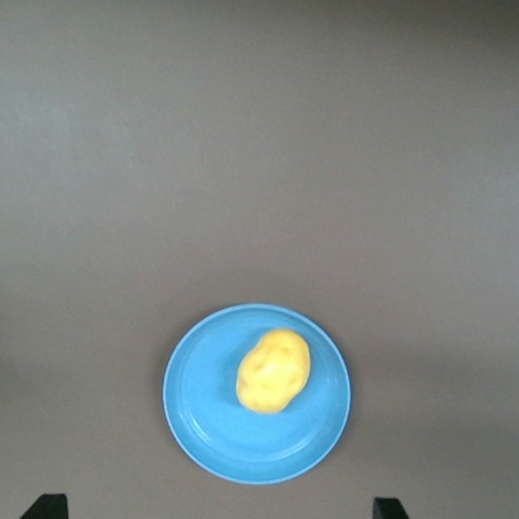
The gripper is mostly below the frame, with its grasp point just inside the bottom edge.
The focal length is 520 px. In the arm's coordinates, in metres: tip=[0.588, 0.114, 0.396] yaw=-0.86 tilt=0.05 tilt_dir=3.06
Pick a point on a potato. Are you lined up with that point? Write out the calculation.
Potato: pixel (274, 368)
Spot straight below the gripper: (257, 322)
Offset right in the picture ≈ 0.017 m
Offset up in the picture ≈ -0.041 m
Picture right, in the arm's axes = (cos(yaw), sin(yaw)) = (cos(-0.86), sin(-0.86)) = (0.652, -0.758)
Picture up, in the arm's axes = (-sin(yaw), cos(yaw)) = (0.758, 0.652)
Move = offset right × picture right + offset up × picture up = 0.017 × (0.652, -0.758) + (-0.041) × (0.758, 0.652) = (-0.020, -0.040) m
Target = tip + move = (0.588, 0.114) + (-0.020, -0.040) = (0.568, 0.074) m
Length of the move = √((-0.020)² + (-0.040)²) = 0.045 m
Lined up (within 0.02 m)? 0.045 ≥ 0.02, so no
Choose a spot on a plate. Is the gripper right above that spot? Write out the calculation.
Plate: pixel (258, 452)
Spot straight below the gripper: (257, 322)
Offset right in the picture ≈ -0.002 m
Offset up in the picture ≈ -0.146 m
Picture right, in the arm's axes = (cos(yaw), sin(yaw)) = (cos(-0.86), sin(-0.86)) = (0.652, -0.758)
Picture up, in the arm's axes = (-sin(yaw), cos(yaw)) = (0.758, 0.652)
Move = offset right × picture right + offset up × picture up = -0.002 × (0.652, -0.758) + (-0.146) × (0.758, 0.652) = (-0.112, -0.094) m
Target = tip + move = (0.588, 0.114) + (-0.112, -0.094) = (0.476, 0.020) m
Length of the move = √((-0.112)² + (-0.094)²) = 0.146 m
Lined up (within 0.02 m)? 0.146 ≥ 0.02, so no
